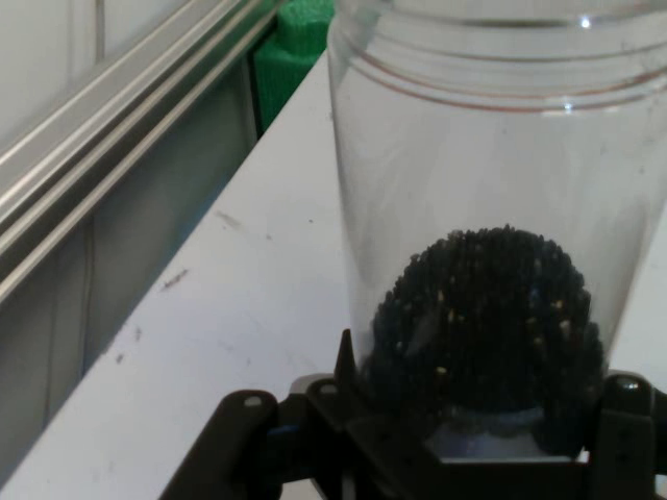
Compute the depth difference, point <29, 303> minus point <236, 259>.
20.5cm
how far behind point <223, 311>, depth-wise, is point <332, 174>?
8.3cm
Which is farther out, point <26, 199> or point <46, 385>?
Point <46, 385>
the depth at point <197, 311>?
34.0cm
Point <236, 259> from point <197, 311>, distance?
4.2cm
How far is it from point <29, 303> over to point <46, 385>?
10.7cm
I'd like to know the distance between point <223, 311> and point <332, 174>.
13.2cm
